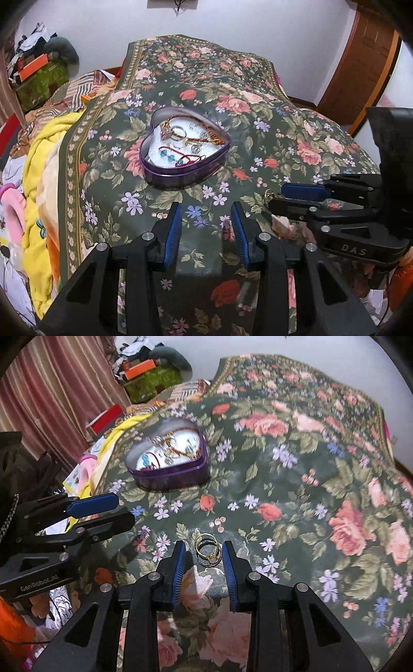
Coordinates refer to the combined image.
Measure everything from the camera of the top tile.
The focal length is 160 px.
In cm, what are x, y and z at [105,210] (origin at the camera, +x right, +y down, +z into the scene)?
(-10.2, 4.3, 13.0)

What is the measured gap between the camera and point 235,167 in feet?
0.67

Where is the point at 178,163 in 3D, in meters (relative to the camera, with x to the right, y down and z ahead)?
(-0.028, -0.003, 0.154)

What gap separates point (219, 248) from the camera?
0.420ft

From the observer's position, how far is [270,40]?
1131 millimetres

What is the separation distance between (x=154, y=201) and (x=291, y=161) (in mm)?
209

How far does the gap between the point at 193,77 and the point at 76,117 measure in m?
0.38

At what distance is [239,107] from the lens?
24.5 cm

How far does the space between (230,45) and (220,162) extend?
152.0cm

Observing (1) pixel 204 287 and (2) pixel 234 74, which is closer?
(1) pixel 204 287

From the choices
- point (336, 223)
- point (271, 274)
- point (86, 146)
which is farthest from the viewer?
point (86, 146)

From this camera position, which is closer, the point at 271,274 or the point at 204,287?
the point at 271,274

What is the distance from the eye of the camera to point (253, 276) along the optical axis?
11.5 cm

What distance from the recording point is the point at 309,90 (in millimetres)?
1689

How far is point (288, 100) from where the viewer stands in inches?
25.25

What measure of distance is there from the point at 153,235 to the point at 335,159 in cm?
30.0

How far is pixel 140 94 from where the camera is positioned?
243 millimetres

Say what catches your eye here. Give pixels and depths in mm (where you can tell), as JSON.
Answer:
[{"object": "wooden door", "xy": [361, 64]}, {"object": "purple heart-shaped tin", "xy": [165, 178], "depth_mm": 151}, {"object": "floral cloth", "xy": [258, 129], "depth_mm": 231}]
